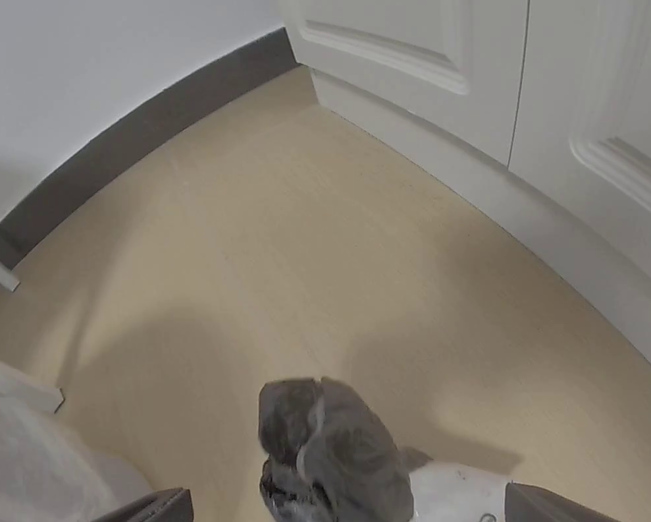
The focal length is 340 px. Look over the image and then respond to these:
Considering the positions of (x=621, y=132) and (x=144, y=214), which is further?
(x=144, y=214)

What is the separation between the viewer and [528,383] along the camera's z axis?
9.47 inches

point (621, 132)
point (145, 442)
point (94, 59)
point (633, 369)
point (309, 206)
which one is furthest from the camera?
point (94, 59)

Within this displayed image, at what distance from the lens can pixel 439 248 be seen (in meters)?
0.346

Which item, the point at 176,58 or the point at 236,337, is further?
the point at 176,58

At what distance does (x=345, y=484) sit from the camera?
98 millimetres

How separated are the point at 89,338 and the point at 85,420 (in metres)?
0.118

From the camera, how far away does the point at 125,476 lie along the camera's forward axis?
264 mm

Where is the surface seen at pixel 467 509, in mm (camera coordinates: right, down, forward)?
(84, 144, 157)

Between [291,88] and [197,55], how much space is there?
200 mm

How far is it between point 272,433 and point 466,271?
0.848 ft

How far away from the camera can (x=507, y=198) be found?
0.999 ft

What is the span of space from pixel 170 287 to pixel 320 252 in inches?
7.82

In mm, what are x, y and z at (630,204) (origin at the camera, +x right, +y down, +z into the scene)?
(192, -44, 173)

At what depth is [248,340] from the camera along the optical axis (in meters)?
0.336

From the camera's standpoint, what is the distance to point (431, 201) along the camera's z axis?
1.274 feet

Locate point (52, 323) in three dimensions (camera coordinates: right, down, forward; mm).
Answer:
(-431, 81, 448)

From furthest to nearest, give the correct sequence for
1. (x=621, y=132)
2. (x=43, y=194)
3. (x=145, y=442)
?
(x=43, y=194)
(x=145, y=442)
(x=621, y=132)

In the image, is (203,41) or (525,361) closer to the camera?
(525,361)

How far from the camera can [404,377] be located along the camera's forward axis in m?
0.273

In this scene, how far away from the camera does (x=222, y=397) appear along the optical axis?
304mm

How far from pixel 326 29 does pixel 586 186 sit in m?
0.353

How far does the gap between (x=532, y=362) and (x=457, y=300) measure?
0.291 ft
